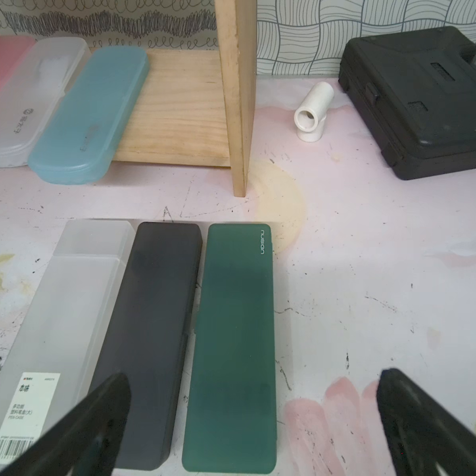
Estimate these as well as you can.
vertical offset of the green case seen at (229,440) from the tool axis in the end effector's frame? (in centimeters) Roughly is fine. 13 cm down
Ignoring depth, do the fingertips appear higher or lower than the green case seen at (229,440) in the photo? higher
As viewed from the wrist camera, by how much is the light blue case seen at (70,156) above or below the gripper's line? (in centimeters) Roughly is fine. 3 cm up
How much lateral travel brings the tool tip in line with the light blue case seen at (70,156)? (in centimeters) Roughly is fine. 18 cm left
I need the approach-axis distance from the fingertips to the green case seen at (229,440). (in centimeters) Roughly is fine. 5 cm
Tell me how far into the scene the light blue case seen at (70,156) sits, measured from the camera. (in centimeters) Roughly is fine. 26 cm
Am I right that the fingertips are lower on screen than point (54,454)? no
